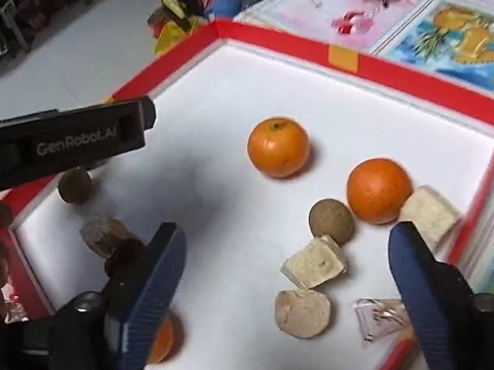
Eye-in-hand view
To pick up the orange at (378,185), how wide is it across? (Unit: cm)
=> approximately 2.9 cm
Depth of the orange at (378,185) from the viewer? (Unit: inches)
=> approximately 6.8 in
